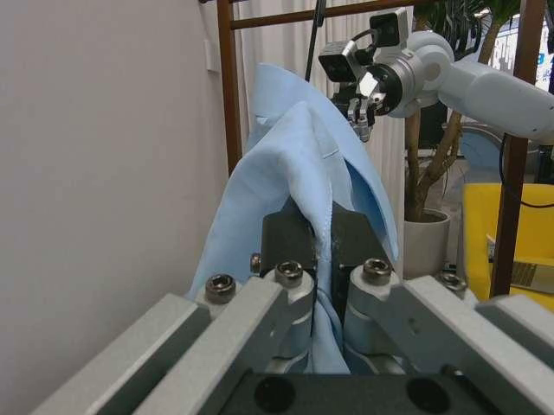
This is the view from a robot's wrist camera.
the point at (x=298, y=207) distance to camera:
16.9 cm
